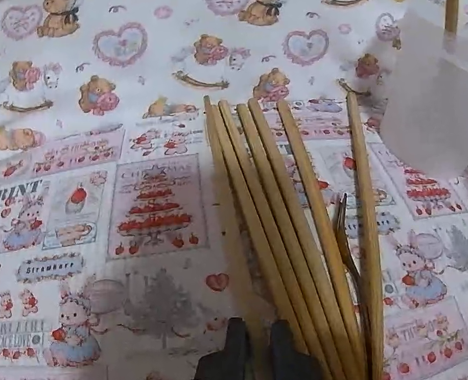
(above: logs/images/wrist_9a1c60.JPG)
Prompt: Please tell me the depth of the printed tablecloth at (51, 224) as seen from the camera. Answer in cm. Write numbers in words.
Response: sixteen centimetres

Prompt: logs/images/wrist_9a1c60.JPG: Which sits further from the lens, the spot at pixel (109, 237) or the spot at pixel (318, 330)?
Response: the spot at pixel (109, 237)

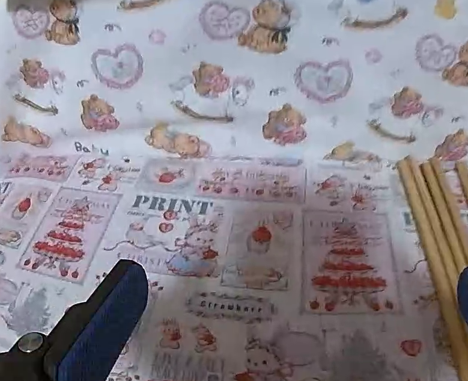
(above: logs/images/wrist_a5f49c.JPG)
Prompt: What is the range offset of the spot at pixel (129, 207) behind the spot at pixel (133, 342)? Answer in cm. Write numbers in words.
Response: seven centimetres

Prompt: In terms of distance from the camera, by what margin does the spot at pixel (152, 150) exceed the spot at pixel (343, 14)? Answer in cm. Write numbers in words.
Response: eight centimetres

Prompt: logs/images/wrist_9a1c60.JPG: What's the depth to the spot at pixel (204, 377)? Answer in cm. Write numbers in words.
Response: eight centimetres

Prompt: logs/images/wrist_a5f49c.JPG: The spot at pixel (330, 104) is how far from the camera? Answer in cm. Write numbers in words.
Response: twenty-three centimetres

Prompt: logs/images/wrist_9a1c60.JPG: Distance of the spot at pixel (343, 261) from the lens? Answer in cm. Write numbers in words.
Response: fifteen centimetres

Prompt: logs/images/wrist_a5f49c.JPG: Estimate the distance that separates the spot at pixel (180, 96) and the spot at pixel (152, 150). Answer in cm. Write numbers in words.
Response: five centimetres

